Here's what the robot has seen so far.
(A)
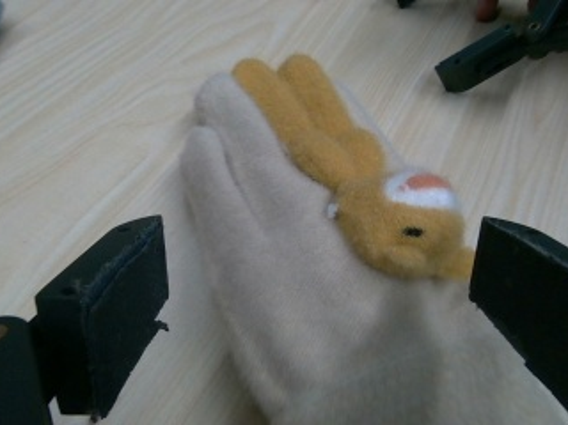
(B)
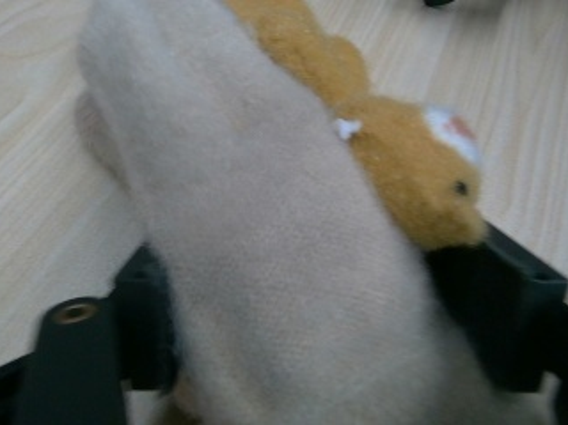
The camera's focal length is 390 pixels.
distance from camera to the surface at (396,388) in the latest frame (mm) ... 72
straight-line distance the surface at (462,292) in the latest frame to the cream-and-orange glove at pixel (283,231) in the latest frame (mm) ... 43
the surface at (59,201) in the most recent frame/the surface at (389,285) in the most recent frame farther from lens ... surface at (59,201) in the most recent frame
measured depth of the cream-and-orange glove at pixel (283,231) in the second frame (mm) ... 73
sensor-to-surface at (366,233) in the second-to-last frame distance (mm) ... 127
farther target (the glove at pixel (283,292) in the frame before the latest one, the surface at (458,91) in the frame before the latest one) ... surface at (458,91) in the frame before the latest one
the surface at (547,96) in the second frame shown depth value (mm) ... 162
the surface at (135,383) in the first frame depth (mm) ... 131
